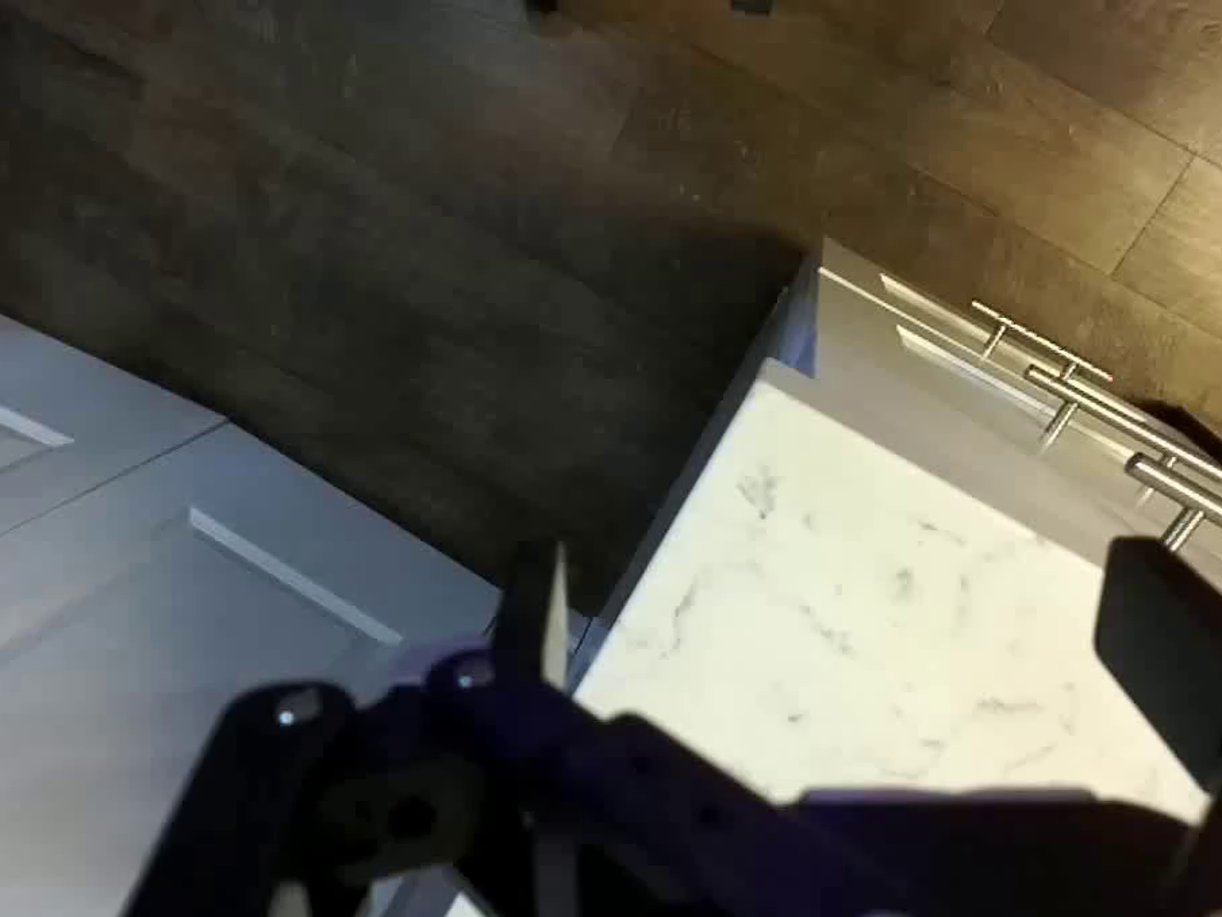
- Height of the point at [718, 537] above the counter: 0 centimeters
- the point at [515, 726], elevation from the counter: 25 centimeters
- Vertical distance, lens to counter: 34 centimeters
